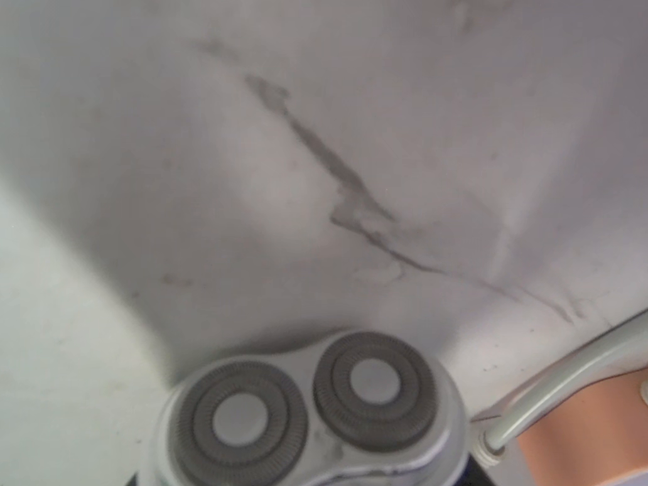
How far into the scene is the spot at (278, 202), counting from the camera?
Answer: Somewhere near 57 millimeters.
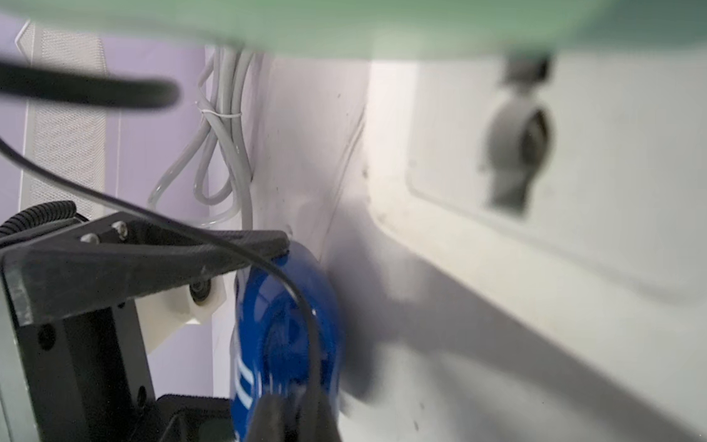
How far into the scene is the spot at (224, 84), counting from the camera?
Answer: Somewhere near 251 millimeters.
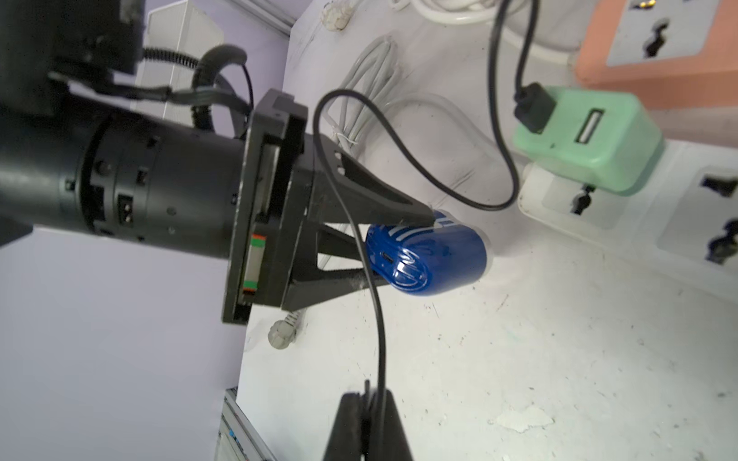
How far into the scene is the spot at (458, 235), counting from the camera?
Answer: Somewhere near 171 millimeters.
